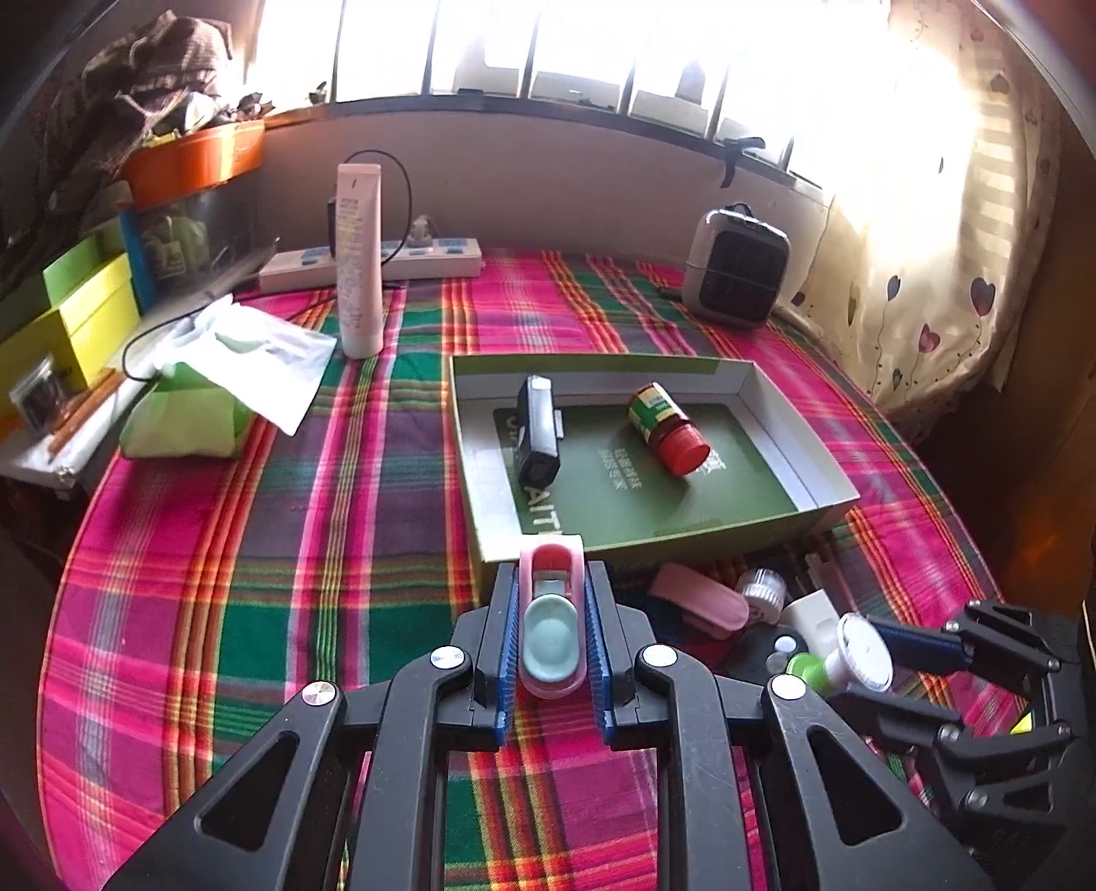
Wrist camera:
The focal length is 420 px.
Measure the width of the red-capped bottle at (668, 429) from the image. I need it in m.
About 0.031 metres.
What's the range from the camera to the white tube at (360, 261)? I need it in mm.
The depth is 240 millimetres.
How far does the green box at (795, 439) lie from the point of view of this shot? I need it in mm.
Looks like 274 millimetres.
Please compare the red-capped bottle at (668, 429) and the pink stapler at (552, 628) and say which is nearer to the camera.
Pretty sure it's the pink stapler.
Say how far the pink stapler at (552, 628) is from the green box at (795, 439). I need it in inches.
Straight line: 10.1 inches.
